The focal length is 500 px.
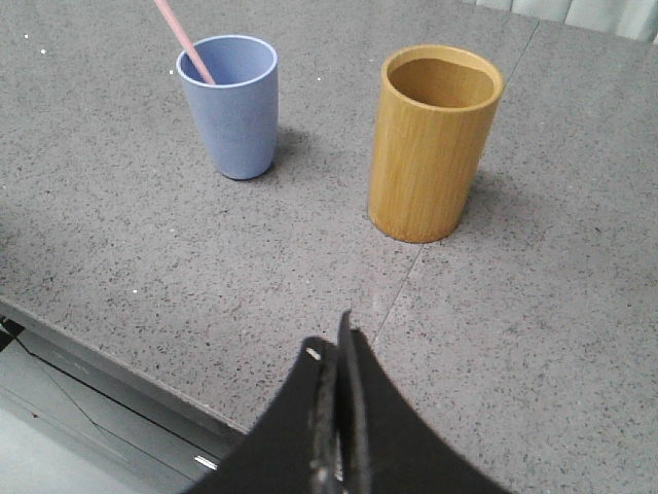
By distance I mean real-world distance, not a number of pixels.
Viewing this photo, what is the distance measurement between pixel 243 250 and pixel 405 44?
373 mm

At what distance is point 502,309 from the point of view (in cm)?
37.5

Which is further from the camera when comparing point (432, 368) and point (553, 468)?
point (432, 368)

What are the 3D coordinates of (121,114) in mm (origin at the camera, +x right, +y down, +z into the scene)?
(-212, -125, 530)

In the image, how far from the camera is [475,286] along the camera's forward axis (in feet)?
1.273

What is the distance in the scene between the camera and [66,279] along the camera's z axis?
1.277ft

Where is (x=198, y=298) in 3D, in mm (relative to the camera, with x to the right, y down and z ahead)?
(-95, 48, 378)

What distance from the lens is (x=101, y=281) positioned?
0.388 m

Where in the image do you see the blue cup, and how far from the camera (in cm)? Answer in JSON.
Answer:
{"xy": [239, 103], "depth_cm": 39.0}

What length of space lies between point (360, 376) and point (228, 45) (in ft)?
1.295

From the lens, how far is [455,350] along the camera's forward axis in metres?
0.352

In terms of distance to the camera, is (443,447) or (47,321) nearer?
(443,447)

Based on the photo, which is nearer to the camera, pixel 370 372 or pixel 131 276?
pixel 370 372

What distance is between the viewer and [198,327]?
0.362m

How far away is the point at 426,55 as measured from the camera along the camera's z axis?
369 mm

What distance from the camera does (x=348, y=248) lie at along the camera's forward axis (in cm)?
41.2

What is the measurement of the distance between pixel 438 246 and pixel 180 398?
22.6 centimetres

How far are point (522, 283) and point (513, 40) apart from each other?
1.260ft
